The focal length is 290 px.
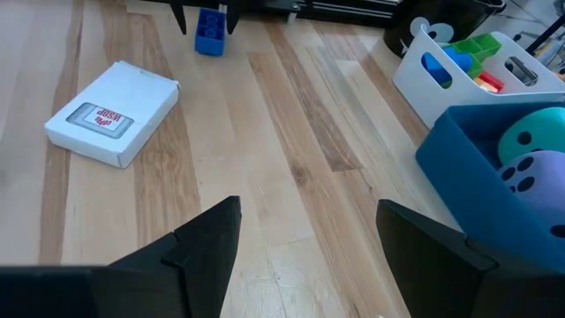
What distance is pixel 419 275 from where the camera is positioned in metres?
0.079

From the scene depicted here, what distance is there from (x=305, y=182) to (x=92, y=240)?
0.567 ft

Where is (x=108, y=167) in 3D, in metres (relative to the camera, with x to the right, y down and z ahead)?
(-0.138, 0.005, 0.226)

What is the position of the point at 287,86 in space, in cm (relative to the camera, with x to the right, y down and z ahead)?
(0.6, -9.1, 35.1)

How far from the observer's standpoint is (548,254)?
22.2 cm

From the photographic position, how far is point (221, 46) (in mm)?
333

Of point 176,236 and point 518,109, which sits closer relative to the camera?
point 176,236

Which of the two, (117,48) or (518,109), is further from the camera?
(518,109)

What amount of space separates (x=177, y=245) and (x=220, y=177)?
18.4 cm

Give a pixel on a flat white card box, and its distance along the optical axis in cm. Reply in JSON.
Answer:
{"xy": [113, 113], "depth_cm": 23.3}

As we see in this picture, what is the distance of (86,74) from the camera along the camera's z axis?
0.898 ft

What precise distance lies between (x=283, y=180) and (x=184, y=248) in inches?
7.92

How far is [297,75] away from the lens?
0.370 m

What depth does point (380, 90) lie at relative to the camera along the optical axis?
40.4 cm

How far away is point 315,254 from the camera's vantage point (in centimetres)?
23.2

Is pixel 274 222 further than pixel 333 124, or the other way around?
pixel 333 124

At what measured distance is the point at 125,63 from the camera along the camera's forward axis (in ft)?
0.894

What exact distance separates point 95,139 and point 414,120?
0.363 meters
